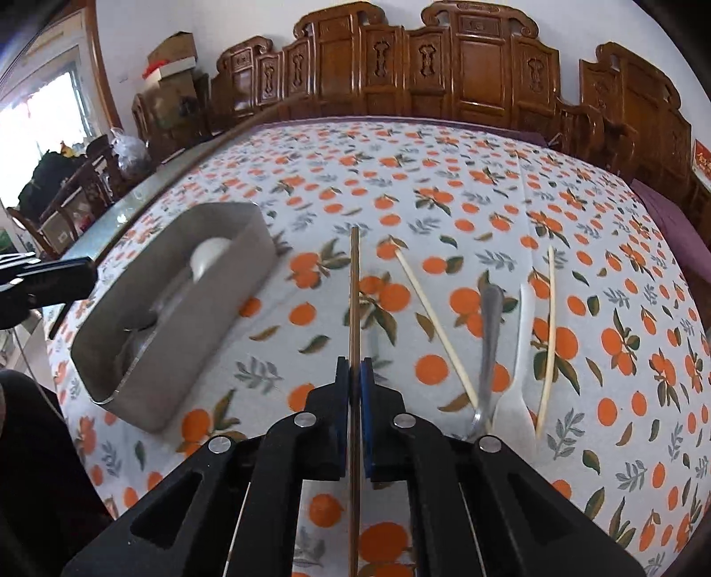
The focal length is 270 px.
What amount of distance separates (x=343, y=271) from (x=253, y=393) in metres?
0.121

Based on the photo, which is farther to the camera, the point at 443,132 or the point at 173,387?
the point at 443,132

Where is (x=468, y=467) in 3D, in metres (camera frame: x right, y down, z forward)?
(0.033, 0.048, 0.063)

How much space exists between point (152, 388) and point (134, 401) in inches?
0.65

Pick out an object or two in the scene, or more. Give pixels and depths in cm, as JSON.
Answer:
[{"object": "white fork", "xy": [521, 354], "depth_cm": 15.5}, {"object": "tablecloth", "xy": [444, 178], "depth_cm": 32.5}, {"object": "metal fork", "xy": [488, 342], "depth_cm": 16.6}]

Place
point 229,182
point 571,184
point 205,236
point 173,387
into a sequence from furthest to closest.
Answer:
point 229,182 > point 571,184 > point 205,236 > point 173,387

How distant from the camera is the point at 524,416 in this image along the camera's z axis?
12.7cm

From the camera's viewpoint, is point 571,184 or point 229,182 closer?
point 571,184

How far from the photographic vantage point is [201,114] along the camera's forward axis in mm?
1380

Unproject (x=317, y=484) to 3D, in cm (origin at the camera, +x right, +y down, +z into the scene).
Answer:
(-2.0, 10.0, 12.3)

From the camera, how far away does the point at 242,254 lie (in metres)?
0.198

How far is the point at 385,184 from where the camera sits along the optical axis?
0.324 m

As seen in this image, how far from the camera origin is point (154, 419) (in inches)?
5.45

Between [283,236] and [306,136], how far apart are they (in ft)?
1.348

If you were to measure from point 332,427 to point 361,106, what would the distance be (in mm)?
1404

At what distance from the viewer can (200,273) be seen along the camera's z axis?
0.227m

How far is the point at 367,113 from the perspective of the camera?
1098 mm

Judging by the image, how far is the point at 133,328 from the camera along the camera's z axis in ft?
0.643
